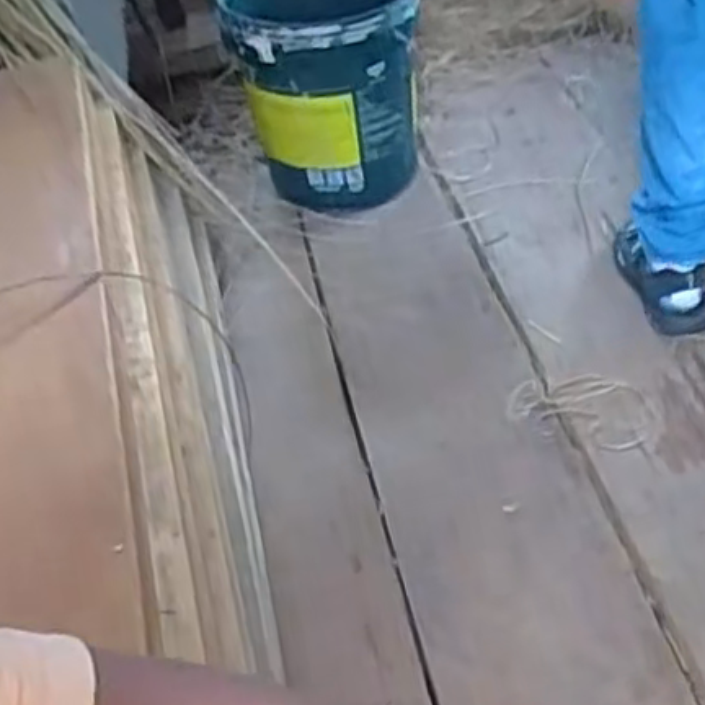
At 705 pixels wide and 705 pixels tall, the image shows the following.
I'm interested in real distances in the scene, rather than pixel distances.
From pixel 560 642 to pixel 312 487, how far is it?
0.388m

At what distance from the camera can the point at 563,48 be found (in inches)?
77.16

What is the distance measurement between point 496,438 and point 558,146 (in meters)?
0.735

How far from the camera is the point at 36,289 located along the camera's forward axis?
1.053 metres

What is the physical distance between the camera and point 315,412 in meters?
1.360

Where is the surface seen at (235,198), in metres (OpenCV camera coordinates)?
(-0.188, -0.252, 1.712)

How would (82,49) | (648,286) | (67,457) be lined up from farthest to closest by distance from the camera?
(82,49), (648,286), (67,457)

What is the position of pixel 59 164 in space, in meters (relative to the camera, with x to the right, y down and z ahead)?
(-0.337, -0.214, 1.231)

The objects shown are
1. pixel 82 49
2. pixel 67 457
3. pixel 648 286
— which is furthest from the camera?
pixel 82 49

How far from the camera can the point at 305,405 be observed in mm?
1379

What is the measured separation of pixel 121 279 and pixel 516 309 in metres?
0.628

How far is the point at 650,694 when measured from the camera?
2.966 feet

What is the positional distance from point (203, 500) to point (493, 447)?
403mm

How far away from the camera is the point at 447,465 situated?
1204 mm

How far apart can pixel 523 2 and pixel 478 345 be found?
3.625 feet

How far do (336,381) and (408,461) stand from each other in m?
0.204

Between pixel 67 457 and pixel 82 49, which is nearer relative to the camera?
pixel 67 457

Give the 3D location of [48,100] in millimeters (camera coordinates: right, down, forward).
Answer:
(-373, -308, 1325)

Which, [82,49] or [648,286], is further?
[82,49]

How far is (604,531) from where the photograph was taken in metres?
1.066

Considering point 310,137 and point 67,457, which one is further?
point 310,137

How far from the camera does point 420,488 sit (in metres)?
1.189

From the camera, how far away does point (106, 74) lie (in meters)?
1.545
